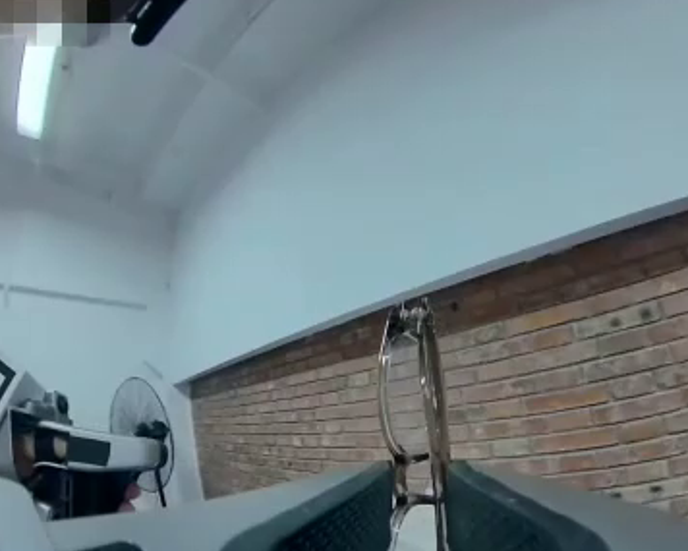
Quick sanity check: the spot at pixel [487, 447] more than 29 centimetres out from the camera?
Answer:
Yep
What distance is the spot at pixel [269, 277] from the camera at, in centimetres? Number only.
Answer:
143.5
Which is at less depth: the spot at pixel [192, 391] or the spot at pixel [424, 145]?
Answer:
spot at pixel [424, 145]
Distance of the spot at pixel [339, 254] from the lens, in centimetres? Number only.
Answer:
111.0
Depth-wise, the spot at pixel [248, 441] or the spot at pixel [671, 215]: which comes first?
Answer:
spot at pixel [671, 215]
